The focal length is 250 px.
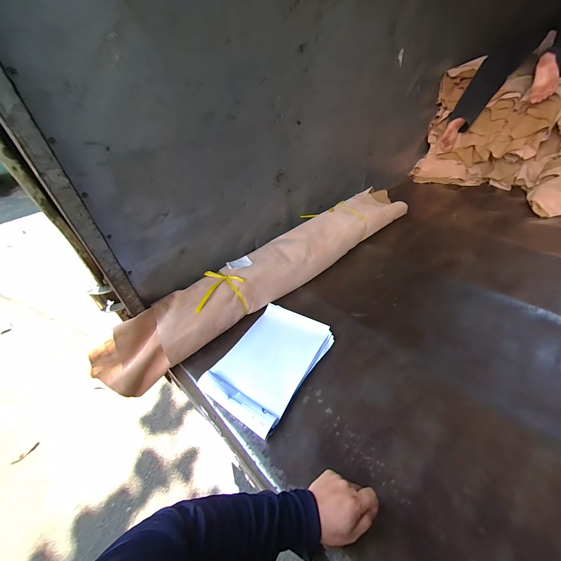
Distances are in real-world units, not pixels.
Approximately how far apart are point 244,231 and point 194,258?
197 millimetres

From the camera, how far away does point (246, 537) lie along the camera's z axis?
1.053 feet

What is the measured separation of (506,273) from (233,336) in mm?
926

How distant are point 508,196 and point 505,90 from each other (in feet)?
1.720

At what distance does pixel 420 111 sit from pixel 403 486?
1660mm

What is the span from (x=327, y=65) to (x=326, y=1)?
0.450ft

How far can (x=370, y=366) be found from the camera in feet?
2.029

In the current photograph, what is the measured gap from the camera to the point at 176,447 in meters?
1.157

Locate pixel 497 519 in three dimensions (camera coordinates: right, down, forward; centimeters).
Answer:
(36.0, 39.6, 40.9)

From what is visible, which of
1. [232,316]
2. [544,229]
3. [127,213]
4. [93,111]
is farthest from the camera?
[544,229]

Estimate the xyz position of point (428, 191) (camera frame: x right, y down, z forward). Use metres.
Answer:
(0.882, -0.532, 1.472)

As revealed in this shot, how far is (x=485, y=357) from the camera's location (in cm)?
60.5

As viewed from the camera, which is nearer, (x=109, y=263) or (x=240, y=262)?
(x=109, y=263)

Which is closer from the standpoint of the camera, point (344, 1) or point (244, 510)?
point (244, 510)

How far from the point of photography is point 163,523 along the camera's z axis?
278mm

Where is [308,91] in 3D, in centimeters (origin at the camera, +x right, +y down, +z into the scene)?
(9.0, -60.2, 78.4)

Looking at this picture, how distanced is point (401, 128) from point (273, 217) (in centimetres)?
96.0

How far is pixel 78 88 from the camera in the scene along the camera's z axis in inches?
17.68

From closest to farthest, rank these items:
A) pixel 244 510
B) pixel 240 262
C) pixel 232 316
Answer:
1. pixel 244 510
2. pixel 232 316
3. pixel 240 262

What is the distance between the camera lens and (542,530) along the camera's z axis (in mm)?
397

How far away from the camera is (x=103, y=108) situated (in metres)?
0.484

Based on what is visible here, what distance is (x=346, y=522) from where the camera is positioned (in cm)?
36.5

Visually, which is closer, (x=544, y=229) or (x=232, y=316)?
(x=232, y=316)
